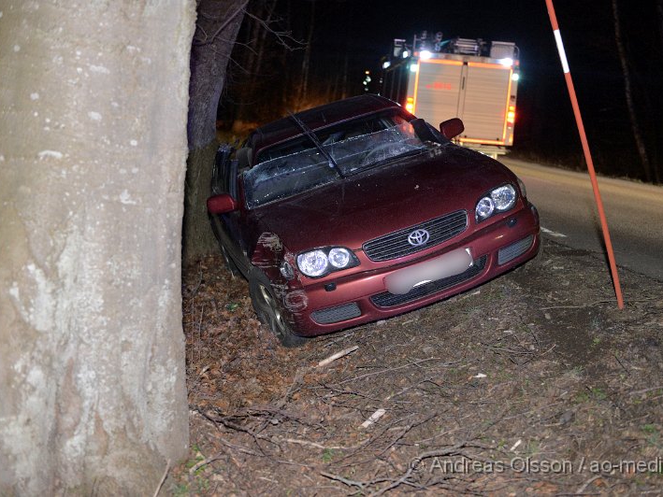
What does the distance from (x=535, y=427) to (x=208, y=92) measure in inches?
256

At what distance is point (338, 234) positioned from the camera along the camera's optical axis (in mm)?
5574

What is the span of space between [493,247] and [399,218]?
754mm

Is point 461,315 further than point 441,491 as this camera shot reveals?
Yes

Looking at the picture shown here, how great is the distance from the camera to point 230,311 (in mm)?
7674

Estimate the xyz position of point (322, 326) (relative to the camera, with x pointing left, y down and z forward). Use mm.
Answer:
(69, 581, 5616)

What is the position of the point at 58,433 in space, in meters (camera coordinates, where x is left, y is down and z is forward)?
(1.29, 0.88, 3.58)

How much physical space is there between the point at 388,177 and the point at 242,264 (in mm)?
1533

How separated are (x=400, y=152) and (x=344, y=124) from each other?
2.45ft

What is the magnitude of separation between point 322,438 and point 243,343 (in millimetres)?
2292

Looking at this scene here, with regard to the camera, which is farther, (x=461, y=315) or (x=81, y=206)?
(x=461, y=315)

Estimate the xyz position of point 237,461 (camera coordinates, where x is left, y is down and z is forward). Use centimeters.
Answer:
(52, 117, 414)

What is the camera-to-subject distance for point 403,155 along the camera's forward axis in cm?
689

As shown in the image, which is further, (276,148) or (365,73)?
(365,73)

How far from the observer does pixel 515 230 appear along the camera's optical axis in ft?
19.2

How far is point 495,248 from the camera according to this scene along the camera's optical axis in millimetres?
5723

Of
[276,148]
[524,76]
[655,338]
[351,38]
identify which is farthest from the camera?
[351,38]

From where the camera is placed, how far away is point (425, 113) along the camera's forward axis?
730 inches

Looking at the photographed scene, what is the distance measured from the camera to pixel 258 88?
4284 cm

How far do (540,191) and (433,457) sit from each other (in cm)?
1104

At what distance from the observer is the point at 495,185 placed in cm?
596

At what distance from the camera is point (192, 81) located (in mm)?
9277

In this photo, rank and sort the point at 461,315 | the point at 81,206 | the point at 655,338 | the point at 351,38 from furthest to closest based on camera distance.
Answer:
the point at 351,38, the point at 461,315, the point at 655,338, the point at 81,206
